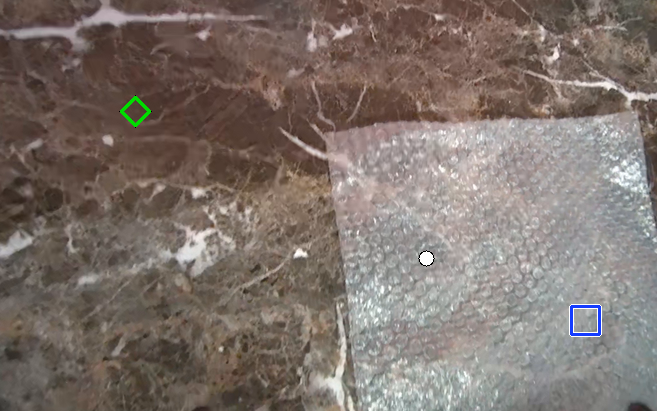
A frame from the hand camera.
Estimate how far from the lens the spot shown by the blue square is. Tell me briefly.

12.6 inches, roughly.

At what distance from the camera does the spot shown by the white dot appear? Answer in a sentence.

Its depth is about 12.3 inches.

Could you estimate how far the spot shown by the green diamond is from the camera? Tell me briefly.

Depth: 12.1 inches.

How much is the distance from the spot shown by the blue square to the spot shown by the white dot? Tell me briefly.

About 5.8 inches, straight-line.

